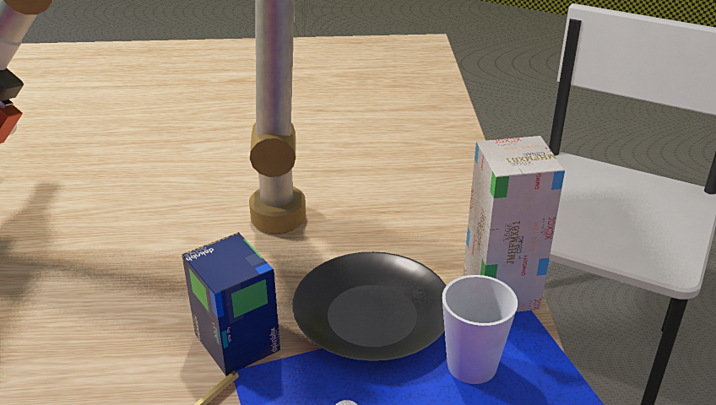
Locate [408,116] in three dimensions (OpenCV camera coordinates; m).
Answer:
(0.082, -0.141, 1.280)

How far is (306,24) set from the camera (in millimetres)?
3888

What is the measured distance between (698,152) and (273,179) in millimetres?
2350

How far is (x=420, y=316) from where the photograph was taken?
0.883m

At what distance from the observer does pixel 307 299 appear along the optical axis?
89.0cm

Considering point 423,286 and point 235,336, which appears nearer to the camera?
point 235,336

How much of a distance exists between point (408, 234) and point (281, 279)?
0.182 m

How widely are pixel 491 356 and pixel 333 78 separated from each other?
73.7 cm

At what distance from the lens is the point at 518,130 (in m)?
3.026

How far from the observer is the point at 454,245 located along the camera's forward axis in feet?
3.281

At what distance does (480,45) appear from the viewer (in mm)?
3677

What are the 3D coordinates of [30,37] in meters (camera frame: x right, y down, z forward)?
(-1.573, -0.793, 3.762)

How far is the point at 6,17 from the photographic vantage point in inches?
33.95

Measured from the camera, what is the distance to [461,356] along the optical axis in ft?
2.579

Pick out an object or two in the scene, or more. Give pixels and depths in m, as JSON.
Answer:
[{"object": "box", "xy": [513, 215], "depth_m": 0.814}, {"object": "plate", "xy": [371, 305], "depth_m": 0.900}]

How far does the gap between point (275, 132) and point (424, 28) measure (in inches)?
119.51

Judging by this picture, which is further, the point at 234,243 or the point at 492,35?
the point at 492,35

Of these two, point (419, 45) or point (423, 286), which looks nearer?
point (423, 286)
